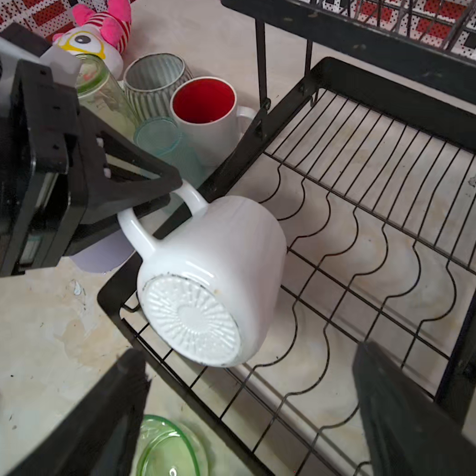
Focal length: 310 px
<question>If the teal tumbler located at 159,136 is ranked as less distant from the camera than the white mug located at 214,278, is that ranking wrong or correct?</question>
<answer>wrong</answer>
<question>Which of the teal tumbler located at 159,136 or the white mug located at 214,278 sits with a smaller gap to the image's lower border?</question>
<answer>the white mug</answer>
